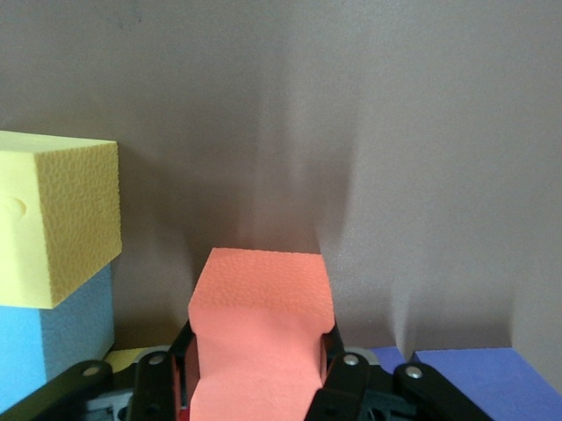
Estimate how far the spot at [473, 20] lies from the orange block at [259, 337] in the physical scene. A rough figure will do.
17 centimetres
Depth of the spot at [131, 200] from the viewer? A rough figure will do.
18 centimetres
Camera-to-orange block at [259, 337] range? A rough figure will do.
13 centimetres
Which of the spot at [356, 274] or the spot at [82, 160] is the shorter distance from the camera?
the spot at [82, 160]
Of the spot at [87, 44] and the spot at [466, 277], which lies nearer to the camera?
the spot at [87, 44]
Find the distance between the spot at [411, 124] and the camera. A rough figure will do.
17 centimetres
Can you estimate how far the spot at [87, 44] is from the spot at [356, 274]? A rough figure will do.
18 centimetres
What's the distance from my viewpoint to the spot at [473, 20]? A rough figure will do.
15 centimetres
